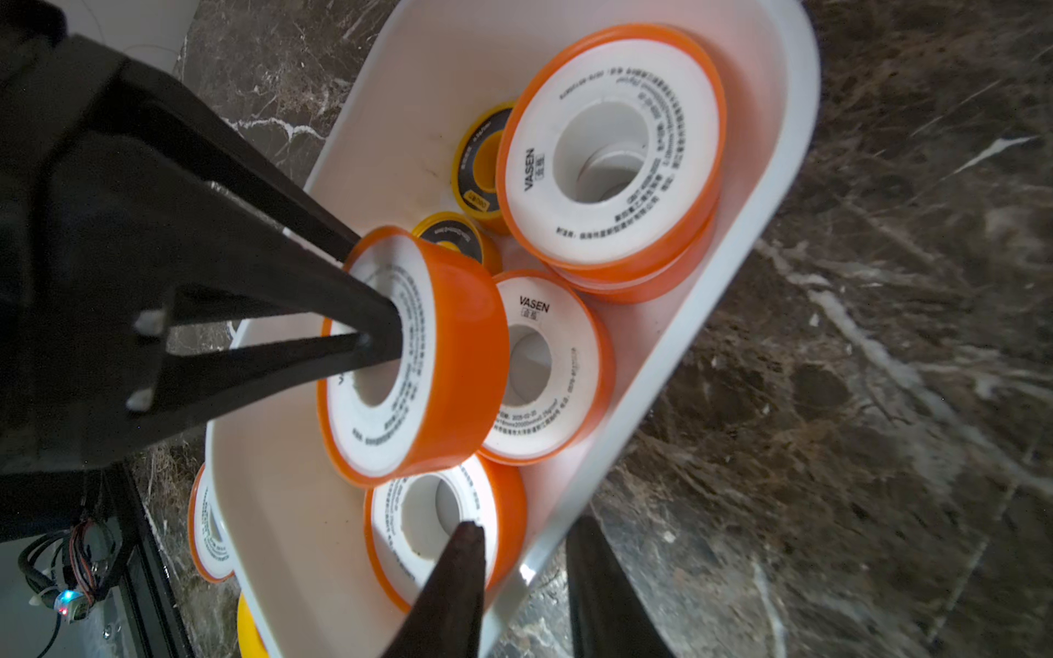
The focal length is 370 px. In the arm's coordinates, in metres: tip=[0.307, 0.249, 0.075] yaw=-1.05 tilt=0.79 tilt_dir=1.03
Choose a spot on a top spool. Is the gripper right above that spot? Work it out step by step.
Top spool: at (609, 154)
Spot straight below the gripper: (527, 536)
Error right in the picture ≈ 0.020 m
Error up in the picture ≈ 0.109 m
Picture right, in the arm's axes = (cos(yaw), sin(yaw)) = (cos(-1.05), sin(-1.05)) = (0.498, -0.867)
Picture up, in the arm's axes = (-sin(yaw), cos(yaw)) = (0.867, 0.498)
Move = error right × picture right + error up × picture up = 0.020 × (0.498, -0.867) + 0.109 × (0.867, 0.498) = (0.104, 0.037) m
Goal = tip + move = (0.307, 0.249) + (0.104, 0.037) = (0.411, 0.286) m
Length of the move = √(0.104² + 0.037²) = 0.110 m
Lined up (within 0.02 m)? 0.110 ≥ 0.02, so no
